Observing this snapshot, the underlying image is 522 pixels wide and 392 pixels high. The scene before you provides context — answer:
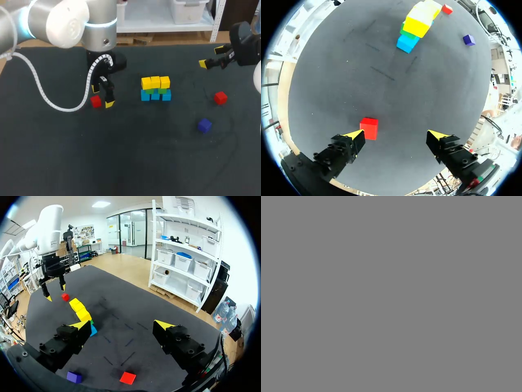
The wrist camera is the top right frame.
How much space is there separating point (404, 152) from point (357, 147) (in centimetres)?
14.4

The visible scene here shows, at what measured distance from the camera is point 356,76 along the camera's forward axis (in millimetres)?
152

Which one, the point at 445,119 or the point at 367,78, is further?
the point at 445,119

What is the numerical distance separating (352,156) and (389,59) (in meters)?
0.164

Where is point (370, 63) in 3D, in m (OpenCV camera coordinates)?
(-0.048, -0.070, 0.151)

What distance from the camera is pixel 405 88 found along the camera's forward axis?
0.537 ft

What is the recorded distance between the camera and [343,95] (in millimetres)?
153

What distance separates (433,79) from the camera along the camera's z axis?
0.167 m

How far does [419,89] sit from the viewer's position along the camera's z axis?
166 mm

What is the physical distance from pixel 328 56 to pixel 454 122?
0.361m

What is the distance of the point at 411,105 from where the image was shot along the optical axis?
169mm

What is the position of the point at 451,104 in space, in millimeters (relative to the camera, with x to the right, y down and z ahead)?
(137, 11, 179)

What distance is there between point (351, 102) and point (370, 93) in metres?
0.043

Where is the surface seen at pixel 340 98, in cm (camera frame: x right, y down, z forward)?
(-11.5, -0.3, 15.3)

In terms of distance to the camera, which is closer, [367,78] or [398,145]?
[367,78]

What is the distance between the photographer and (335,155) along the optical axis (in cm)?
4.5

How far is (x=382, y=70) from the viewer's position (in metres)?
0.155

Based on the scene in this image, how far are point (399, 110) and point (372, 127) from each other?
61 millimetres

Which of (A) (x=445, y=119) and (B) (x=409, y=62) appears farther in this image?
(A) (x=445, y=119)

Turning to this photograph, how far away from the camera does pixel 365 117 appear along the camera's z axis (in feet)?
0.534

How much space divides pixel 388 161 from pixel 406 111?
0.477ft
